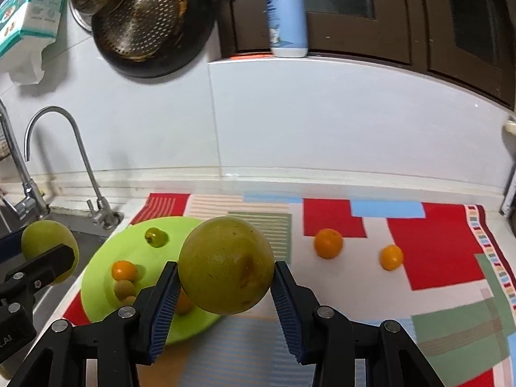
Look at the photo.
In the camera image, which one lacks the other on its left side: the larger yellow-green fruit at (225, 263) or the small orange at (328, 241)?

the larger yellow-green fruit

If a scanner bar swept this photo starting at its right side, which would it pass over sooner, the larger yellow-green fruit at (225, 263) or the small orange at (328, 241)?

the small orange

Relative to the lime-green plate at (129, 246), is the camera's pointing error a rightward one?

yes

